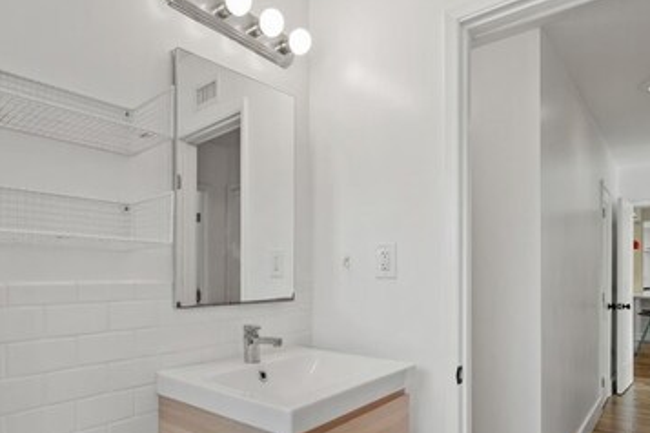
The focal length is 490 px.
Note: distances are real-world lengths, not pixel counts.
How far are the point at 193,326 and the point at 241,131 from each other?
2.30ft

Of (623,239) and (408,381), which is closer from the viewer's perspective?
(408,381)

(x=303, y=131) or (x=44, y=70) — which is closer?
(x=44, y=70)

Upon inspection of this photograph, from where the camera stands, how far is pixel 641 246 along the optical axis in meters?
8.21

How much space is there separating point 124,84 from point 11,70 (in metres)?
0.31

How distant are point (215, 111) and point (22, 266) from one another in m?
0.80

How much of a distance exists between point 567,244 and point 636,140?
2.52 m

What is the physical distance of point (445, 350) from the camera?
1593 millimetres

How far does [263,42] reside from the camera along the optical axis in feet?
5.88

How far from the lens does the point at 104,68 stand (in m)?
1.35

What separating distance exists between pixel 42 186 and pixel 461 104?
1.27 m

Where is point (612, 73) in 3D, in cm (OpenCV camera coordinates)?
(180, -89, 343)

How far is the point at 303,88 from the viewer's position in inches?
80.5

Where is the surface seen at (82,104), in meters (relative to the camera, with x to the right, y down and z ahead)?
(-0.65, -0.30, 1.28)

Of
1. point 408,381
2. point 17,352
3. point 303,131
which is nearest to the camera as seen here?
point 17,352

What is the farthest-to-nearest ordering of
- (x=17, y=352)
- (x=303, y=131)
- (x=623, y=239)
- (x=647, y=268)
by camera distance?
(x=647, y=268)
(x=623, y=239)
(x=303, y=131)
(x=17, y=352)

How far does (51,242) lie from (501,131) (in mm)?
2308

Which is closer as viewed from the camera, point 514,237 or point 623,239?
point 514,237

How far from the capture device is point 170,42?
5.03 feet

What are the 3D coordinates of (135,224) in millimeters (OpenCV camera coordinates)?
(-557, 25, 1368)

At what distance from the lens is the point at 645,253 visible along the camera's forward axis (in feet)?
28.5

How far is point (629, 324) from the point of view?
5593 millimetres

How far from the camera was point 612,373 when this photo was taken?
493cm
